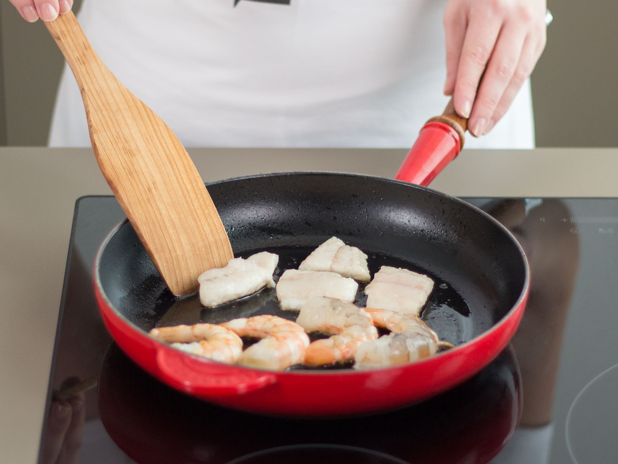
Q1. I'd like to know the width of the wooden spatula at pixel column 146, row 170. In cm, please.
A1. 5.3 centimetres

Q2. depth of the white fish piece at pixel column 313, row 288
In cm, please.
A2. 54.7 centimetres

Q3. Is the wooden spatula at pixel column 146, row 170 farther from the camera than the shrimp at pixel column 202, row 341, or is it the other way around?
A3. the wooden spatula

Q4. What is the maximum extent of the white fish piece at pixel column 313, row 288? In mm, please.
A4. 51 millimetres

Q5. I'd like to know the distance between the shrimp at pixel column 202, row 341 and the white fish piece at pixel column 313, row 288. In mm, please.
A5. 98 millimetres

